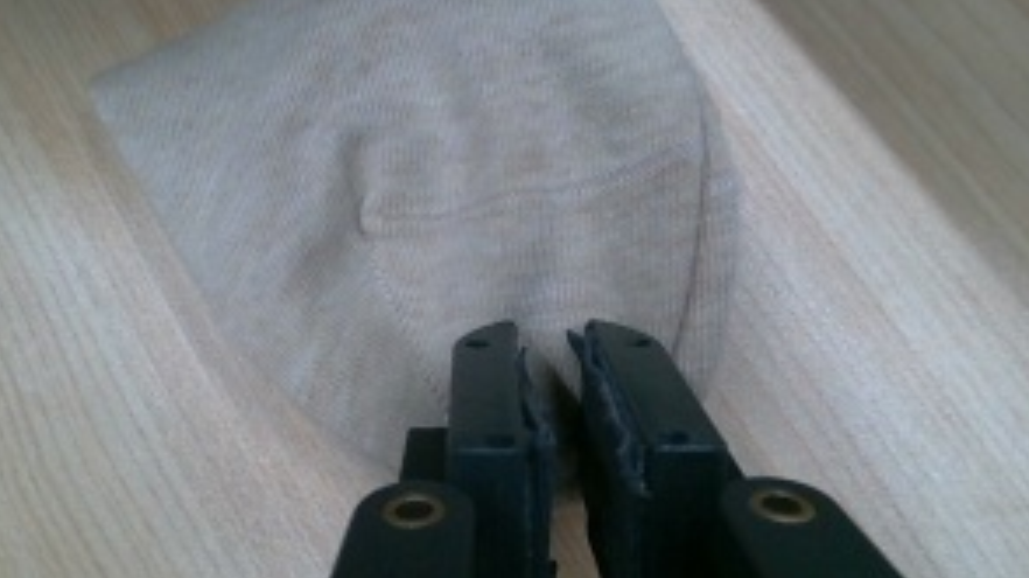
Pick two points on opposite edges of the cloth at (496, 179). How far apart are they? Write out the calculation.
Physical size ~ 7.0 cm
Edge pixels: (223, 325), (693, 75)
Size in the image = sqrt((693 - 223)**2 + (325 - 75)**2) = 532 px
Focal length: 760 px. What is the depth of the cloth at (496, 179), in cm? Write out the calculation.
Depth = focal length * physical size / size in the image = 760 * 7.0 / 532 = 10.0 cm
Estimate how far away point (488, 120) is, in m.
0.098
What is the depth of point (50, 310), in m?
0.126
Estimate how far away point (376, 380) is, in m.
0.099
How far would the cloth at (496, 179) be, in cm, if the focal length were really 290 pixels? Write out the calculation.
Depth = focal length * physical size / size in the image = 290 * 7.0 / 532 = 3.8 cm
